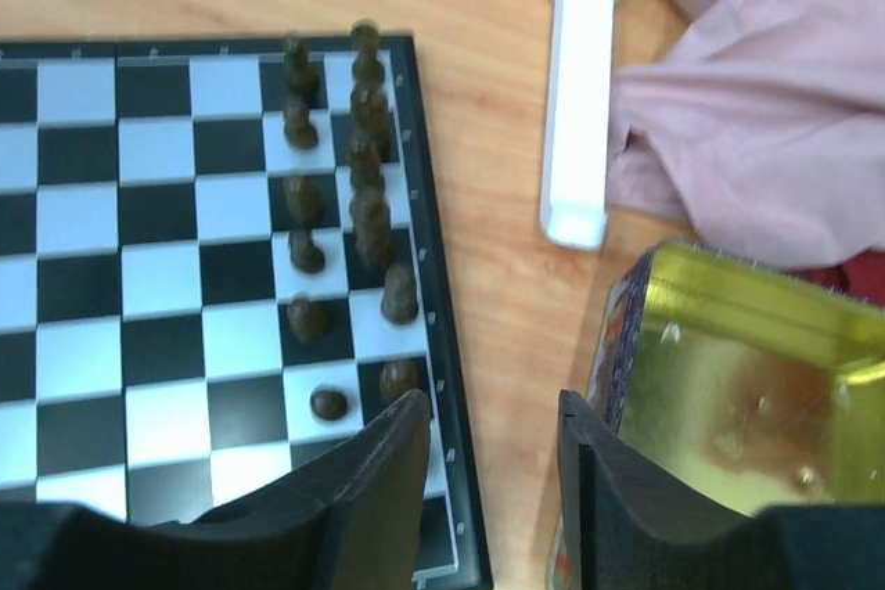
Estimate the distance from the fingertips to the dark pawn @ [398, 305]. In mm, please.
125
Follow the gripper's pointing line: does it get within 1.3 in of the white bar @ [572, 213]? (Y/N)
N.
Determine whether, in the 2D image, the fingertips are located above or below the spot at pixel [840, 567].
Above.
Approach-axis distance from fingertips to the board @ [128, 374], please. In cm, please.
6.4
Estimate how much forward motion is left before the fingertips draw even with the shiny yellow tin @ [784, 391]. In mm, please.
98
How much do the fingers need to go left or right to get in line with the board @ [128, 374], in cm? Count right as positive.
-15.8
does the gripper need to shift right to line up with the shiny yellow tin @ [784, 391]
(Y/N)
Y.
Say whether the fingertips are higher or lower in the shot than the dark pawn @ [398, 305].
Lower.
